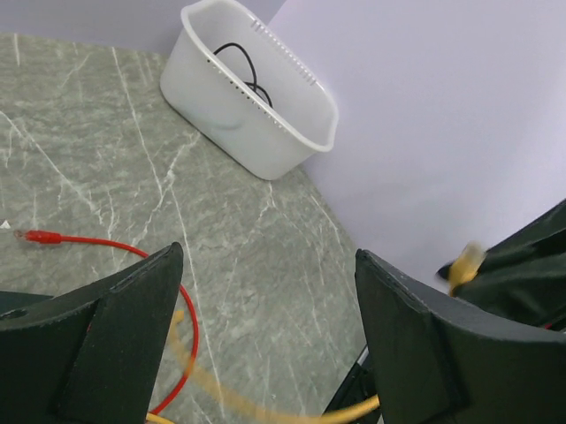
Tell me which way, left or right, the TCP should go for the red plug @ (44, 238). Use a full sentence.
To center on the red plug @ (44, 238), the arm must translate left.
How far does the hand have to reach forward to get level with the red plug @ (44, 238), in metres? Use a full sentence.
The forward distance from the fingertips along the approach axis to the red plug @ (44, 238) is 0.133 metres.
